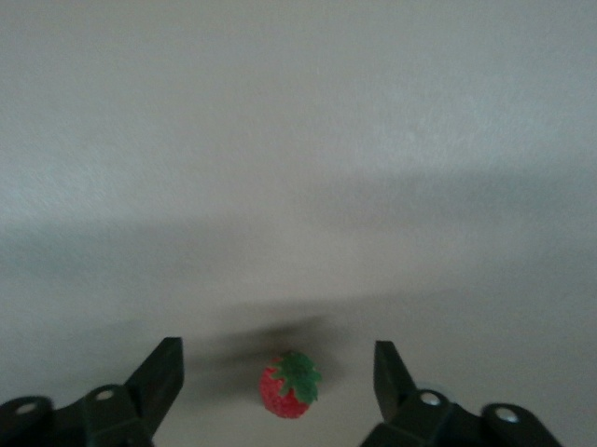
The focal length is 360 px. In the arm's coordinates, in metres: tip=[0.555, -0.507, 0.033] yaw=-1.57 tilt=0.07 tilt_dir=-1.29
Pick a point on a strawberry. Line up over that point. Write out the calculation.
Strawberry: pixel (291, 377)
Going straight down, the gripper lands at: (278, 333)
Gap right in the picture ≈ 0.006 m
Gap up in the picture ≈ -0.017 m
Picture right, in the arm's axes = (cos(yaw), sin(yaw)) = (cos(-1.57), sin(-1.57)) = (0.001, -1.000)
Picture up, in the arm's axes = (-sin(yaw), cos(yaw)) = (1.000, 0.001)
Move = gap right * picture right + gap up * picture up = 0.006 * (0.001, -1.000) + (-0.017) * (1.000, 0.001) = (-0.017, -0.006) m
New position = tip + move = (0.555, -0.507) + (-0.017, -0.006) = (0.538, -0.513) m
Distance to move = sqrt((-0.017)^2 + (-0.006)^2) = 0.018 m
Lined up already (within 0.02 m)? 0.018 < 0.02, so yes
